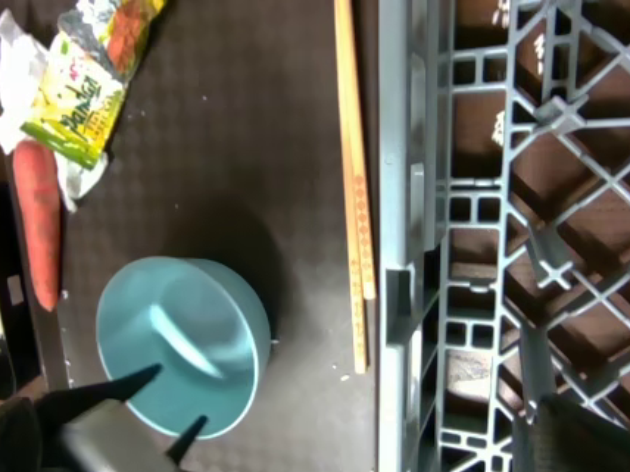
Input: Which way should I push the orange carrot to get it closer to the light-blue cup: left or right, from the camera's view?
A) left
B) right
Output: B)
Input: Were this image turned on its side clockwise, would the light-blue cup be shown below or above the orange carrot?
A) below
B) above
Output: A)
